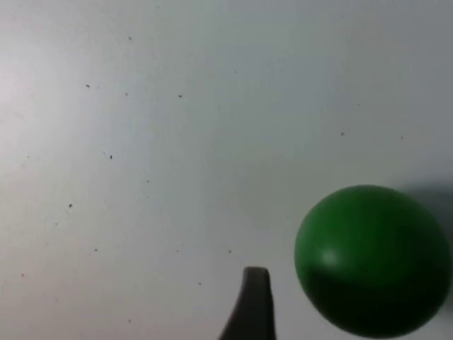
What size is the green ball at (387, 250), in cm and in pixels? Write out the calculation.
Physical size ~ 4.1 cm
Edge pixels: (315, 305), (433, 216)
Apparent size = sqrt((433 - 315)**2 + (305 - 216)**2) = 148 px
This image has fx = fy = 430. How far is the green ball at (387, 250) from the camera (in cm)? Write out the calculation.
Distance from the camera = focal length * physical size / apparent size = 430 * 4.1 / 148 = 11.9 cm
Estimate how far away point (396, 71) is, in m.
0.143
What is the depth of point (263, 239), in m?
0.167
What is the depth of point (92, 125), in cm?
18.7
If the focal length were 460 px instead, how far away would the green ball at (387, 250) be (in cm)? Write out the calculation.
Distance from the camera = focal length * physical size / apparent size = 460 * 4.1 / 148 = 12.7 cm
